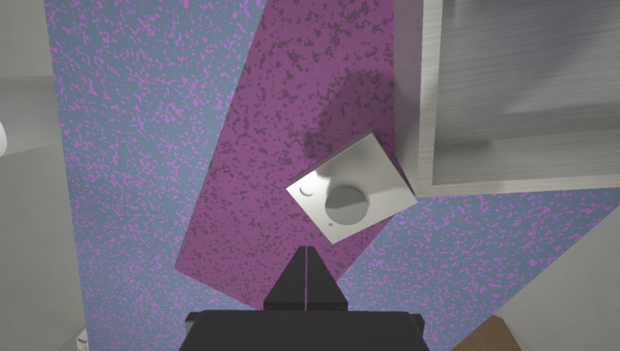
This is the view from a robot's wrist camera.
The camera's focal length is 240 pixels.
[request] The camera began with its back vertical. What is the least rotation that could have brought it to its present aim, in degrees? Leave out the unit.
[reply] 64
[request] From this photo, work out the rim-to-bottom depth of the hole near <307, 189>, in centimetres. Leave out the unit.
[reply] 0.4
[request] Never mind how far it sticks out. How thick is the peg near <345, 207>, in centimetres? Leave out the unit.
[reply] 4.1
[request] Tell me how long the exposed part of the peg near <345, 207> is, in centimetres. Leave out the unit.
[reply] 0.8
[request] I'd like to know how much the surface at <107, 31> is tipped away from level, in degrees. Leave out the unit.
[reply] 0
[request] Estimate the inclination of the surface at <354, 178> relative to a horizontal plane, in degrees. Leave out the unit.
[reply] 0
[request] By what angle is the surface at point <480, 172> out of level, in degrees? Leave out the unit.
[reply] 90
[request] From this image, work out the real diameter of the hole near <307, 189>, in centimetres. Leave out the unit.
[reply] 1.6
